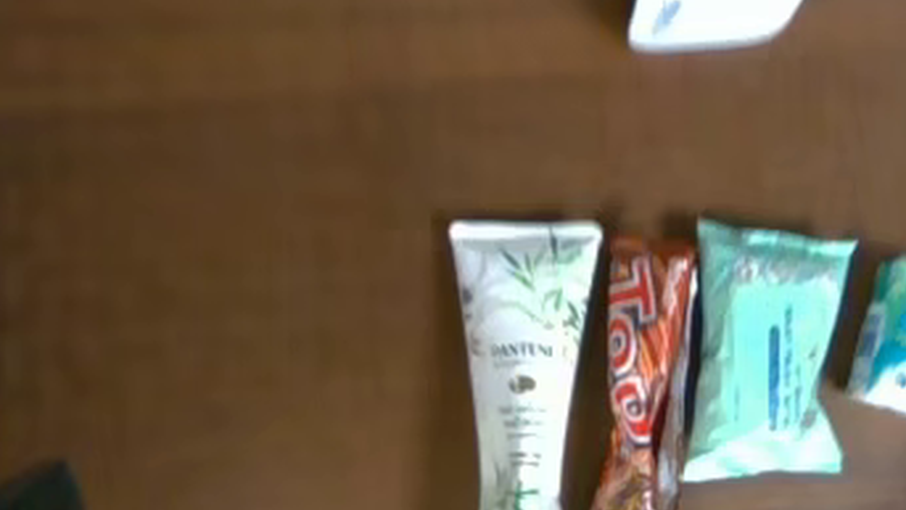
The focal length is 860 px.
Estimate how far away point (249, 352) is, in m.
0.444
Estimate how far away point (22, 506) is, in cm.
8.4
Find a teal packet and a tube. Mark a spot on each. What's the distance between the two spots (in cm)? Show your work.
Teal packet: at (775, 273), depth ≈ 43.6 cm
Tube: at (524, 262), depth ≈ 44.1 cm
Gap across the image ≈ 12.8 cm
Depth gap = 44.1 - 43.6 = 0.5 cm
Total distance = sqrt(gap across the image^2 + depth gap^2) = sqrt(12.8^2 + 0.5^2) = 12.8 cm
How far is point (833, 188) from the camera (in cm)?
48.1
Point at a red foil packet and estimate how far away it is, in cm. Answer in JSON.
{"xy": [653, 268], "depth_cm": 43.4}
